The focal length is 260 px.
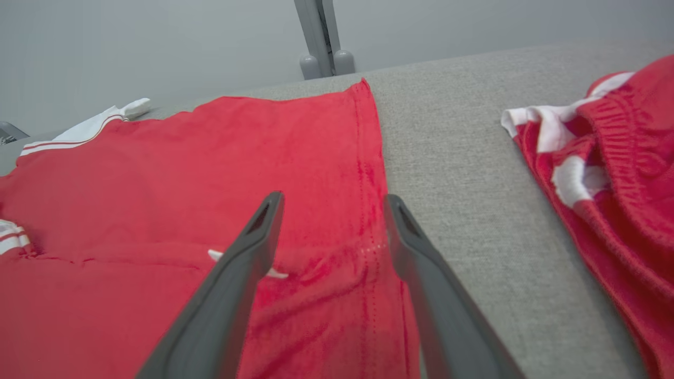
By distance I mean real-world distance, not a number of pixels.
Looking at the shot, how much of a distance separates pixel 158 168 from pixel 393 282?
0.20m

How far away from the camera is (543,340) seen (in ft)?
0.34

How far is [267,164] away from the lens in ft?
0.62

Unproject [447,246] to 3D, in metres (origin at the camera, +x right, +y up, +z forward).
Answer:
(0.057, -0.031, 0.132)

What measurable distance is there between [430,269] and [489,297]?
6.8 centimetres

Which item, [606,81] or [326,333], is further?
[606,81]

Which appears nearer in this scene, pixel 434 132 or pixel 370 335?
pixel 370 335

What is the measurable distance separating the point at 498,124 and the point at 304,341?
180mm

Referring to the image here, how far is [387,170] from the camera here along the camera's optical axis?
0.553 ft

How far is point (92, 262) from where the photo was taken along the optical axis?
0.17m

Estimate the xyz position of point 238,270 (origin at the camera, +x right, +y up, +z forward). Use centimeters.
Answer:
(-2.7, -2.3, 7.0)

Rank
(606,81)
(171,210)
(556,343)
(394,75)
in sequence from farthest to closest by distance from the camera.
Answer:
1. (394,75)
2. (171,210)
3. (606,81)
4. (556,343)

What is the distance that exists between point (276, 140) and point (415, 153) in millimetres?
105

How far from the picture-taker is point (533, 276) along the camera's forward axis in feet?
0.38

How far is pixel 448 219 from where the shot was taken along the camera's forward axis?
0.460ft

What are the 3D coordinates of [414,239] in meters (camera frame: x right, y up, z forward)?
(0.025, -0.017, 0.082)

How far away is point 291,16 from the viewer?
46.3 centimetres

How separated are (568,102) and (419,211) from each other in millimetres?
145

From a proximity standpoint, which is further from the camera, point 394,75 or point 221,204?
point 394,75

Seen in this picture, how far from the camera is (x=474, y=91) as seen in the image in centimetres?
20.4

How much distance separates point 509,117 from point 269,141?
0.563 feet

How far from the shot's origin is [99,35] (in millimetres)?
493

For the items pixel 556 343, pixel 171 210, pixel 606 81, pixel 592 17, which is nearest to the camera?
pixel 556 343
